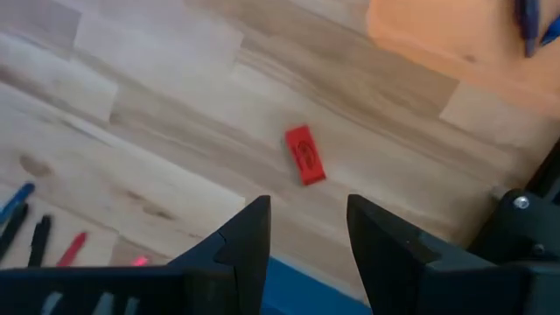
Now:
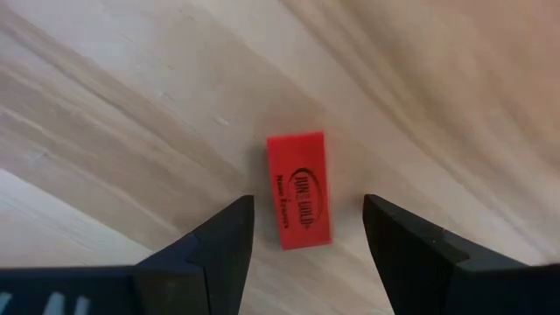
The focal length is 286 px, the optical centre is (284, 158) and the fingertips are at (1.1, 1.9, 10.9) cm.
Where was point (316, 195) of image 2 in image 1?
[311, 152]
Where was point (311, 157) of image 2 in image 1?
[304, 135]
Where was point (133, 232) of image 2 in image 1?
[236, 189]
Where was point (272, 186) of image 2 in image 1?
[291, 152]
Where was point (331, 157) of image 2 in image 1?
[316, 136]
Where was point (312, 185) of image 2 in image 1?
[308, 148]
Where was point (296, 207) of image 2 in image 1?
[304, 160]
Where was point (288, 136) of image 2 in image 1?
[293, 129]
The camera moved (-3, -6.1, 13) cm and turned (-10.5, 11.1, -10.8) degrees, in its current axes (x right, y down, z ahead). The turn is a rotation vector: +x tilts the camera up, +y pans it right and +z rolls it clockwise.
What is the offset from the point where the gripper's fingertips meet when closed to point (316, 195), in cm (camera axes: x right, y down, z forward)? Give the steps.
In image 1: (311, 152)
Lens distortion: small
Corrected for the turn = (311, 152) rotated by (10.5, -11.1, 10.8) degrees = (261, 99)
Shift in y = 99 - 195 = -96 px
Pixels from centre = 99 - 158 = -59 px
Depth = (focal length * move down - pixels from centre * move ahead) / shift = (286 * (-6.1) - (-59) * 13) / (-96) = (-1744.6 - (-767)) / (-96) = -977.6 / (-96) = 10.2 cm
Right of the camera = (x - centre x) * depth / focal length = (316 - 284) * 10.2 / 286 = 1.1 cm
Down from the camera = (y - centre y) * depth / focal length = (195 - 158) * 10.2 / 286 = 1.3 cm
Offset = (right, down, depth) - fingertips = (1.1, 1.3, 10.2) - (1.1, 1.9, 10.9) = (0.0, -0.6, -0.7) cm
Between the fingers? yes
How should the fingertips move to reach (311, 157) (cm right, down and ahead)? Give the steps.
In image 1: (304, 135)
Lens distortion: small
Corrected for the turn = (304, 135) rotated by (10.5, -11.1, 10.8) degrees = (258, 80)
Shift in y = 80 - 157 = -77 px
Pixels from centre = 80 - 158 = -78 px
Depth = (focal length * move down - pixels from centre * move ahead) / shift = (286 * (-6.1) - (-78) * 13) / (-77) = (-1744.6 - (-1014)) / (-77) = -730.6 / (-77) = 9.5 cm
Right of the camera = (x - centre x) * depth / focal length = (311 - 284) * 9.5 / 286 = 0.9 cm
Down from the camera = (y - centre y) * depth / focal length = (157 - 158) * 9.5 / 286 = 0.0 cm
Offset = (right, down, depth) - fingertips = (0.9, 0.0, 9.5) - (1.1, 1.9, 10.9) = (-0.2, -1.9, -1.4) cm
Between the fingers? no
